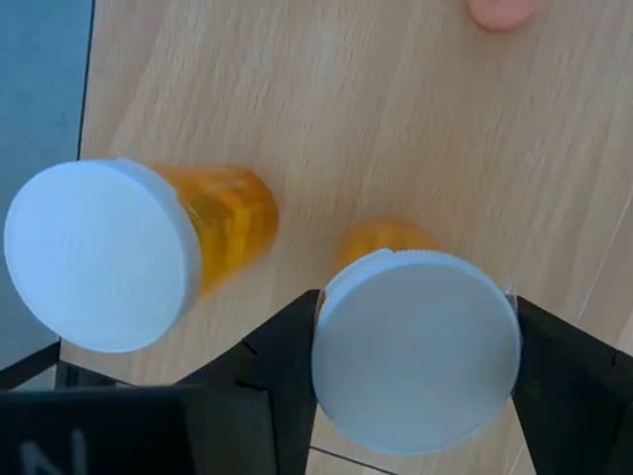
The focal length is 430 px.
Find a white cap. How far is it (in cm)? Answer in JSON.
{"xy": [103, 251], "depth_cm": 9.3}
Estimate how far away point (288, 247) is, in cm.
15.8
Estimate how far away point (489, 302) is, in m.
0.08
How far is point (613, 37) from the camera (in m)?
0.13
